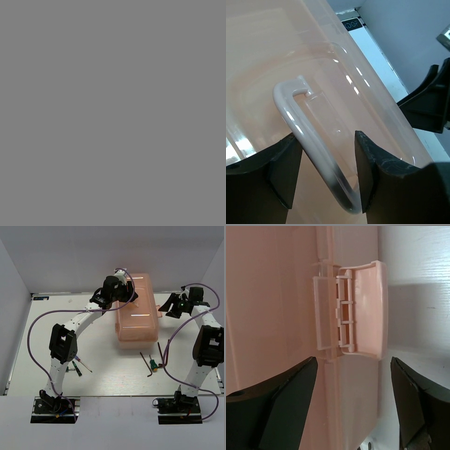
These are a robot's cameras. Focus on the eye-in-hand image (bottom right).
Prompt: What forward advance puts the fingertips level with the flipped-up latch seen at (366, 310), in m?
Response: Approximately 0.047 m.

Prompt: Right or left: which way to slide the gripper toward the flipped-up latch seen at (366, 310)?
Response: From what I can see, right.

